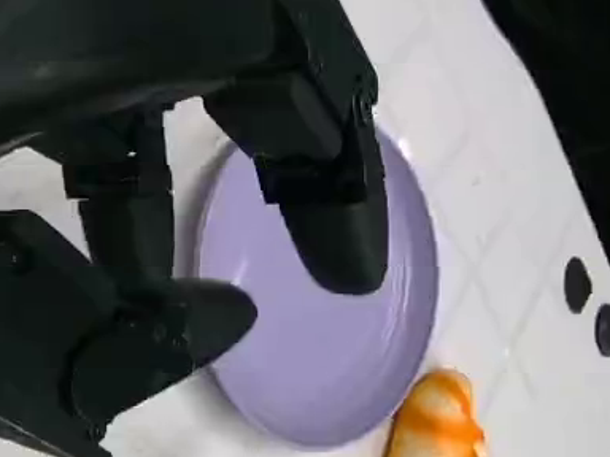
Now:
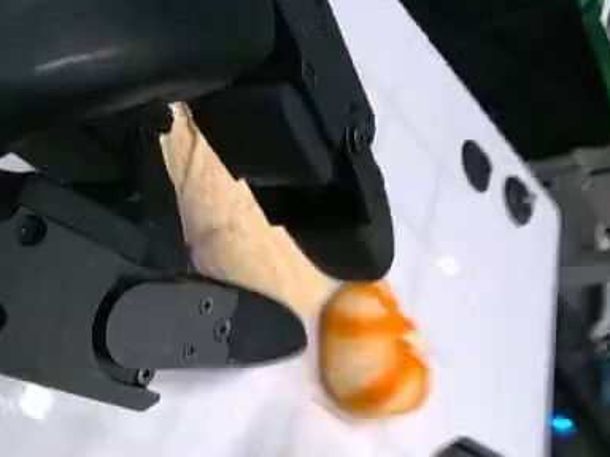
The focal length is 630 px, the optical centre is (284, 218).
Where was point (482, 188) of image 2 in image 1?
[577, 309]
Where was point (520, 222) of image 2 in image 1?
[605, 353]
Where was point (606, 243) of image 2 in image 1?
out of view
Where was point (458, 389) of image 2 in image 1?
out of view
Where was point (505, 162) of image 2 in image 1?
[604, 287]
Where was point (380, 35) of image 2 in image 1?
[519, 133]
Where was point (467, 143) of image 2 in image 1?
[573, 260]
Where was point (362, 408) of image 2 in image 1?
out of view
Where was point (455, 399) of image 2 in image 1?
out of view
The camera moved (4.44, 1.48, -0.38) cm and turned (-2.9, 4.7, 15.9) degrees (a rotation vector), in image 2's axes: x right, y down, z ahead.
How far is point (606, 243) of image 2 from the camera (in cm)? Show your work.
In image 1: out of view, so can't triangulate
Depth ≈ 200.3 cm
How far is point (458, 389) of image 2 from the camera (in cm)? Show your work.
In image 1: out of view, so can't triangulate
Depth ≈ 53.4 cm
